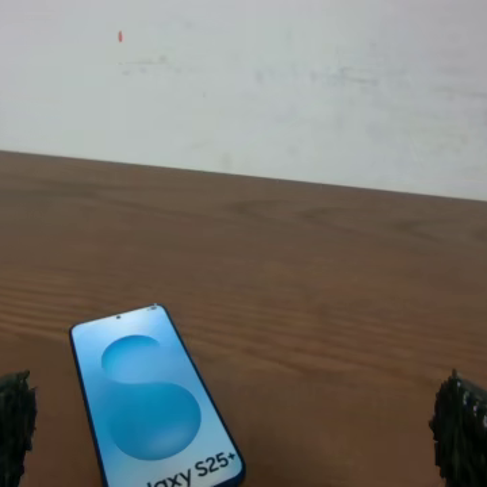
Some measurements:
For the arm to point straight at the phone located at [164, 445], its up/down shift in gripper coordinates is 14.3 centimeters down.
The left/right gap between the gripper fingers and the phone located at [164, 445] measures 4.2 centimeters left.
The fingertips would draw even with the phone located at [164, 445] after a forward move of 10.4 centimeters.
